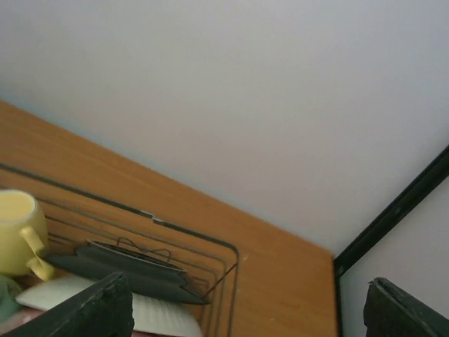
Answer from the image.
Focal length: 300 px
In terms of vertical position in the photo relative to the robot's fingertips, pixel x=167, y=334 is further down.
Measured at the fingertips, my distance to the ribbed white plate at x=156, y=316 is 23.3 cm.
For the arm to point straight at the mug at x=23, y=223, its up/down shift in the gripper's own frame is 13.6 cm down.
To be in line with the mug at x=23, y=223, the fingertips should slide 27.4 cm left.
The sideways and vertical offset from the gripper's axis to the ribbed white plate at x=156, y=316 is 9.0 cm left and 17.4 cm down.
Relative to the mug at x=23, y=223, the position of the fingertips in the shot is lower.
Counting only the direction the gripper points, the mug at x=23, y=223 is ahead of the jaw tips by 22.3 cm.
